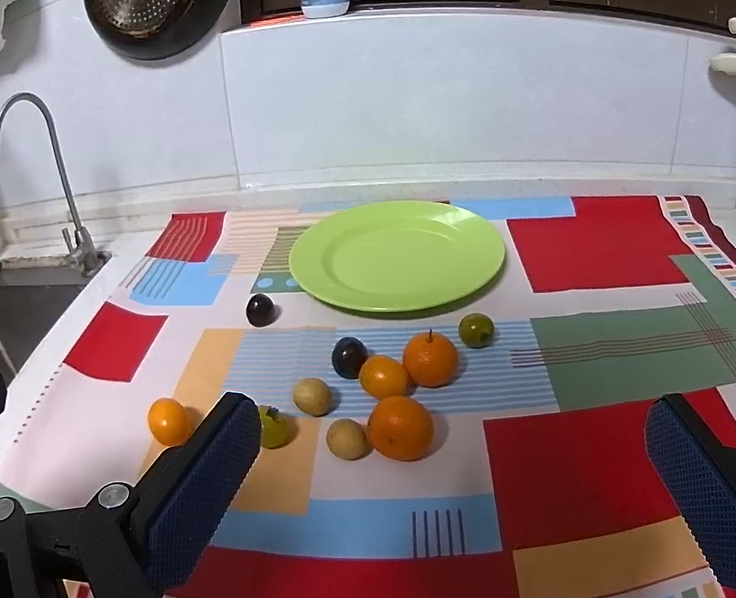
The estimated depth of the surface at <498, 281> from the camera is 17.1 in.
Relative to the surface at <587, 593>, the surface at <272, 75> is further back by 12.4 in.
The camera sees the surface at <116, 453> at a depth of 11.8 in.
